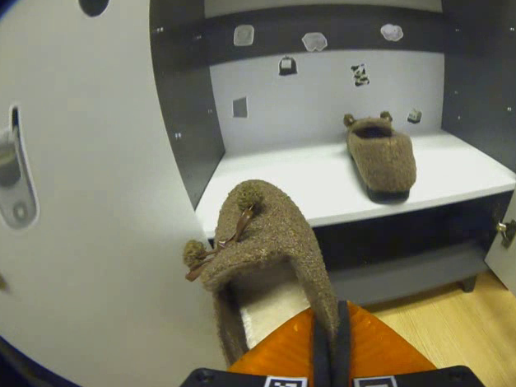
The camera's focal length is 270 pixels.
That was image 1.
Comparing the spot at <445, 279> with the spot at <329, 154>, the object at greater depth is the spot at <329, 154>.
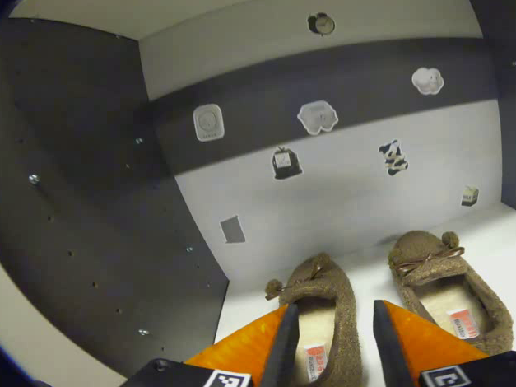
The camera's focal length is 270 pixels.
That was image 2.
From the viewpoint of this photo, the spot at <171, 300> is 26.0 centimeters away.
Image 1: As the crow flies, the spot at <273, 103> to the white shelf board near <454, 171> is 37.3 centimeters.
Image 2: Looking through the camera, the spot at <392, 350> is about 8.0 centimeters away.
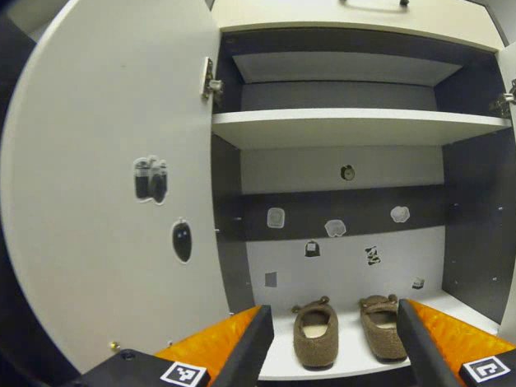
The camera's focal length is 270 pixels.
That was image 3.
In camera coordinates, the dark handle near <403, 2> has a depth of 28.6 centimeters.
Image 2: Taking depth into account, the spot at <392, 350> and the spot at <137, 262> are 23.2 centimeters apart.
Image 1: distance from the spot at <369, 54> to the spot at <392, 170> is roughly 33.9 centimeters
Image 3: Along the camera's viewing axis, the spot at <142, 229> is 17.9 centimeters out.
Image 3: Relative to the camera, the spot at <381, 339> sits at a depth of 32.9 centimeters.
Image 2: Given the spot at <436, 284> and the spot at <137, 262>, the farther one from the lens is the spot at <137, 262>.
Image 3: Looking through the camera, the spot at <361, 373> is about 30.5 centimeters away.
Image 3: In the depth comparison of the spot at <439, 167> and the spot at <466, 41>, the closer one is the spot at <466, 41>.
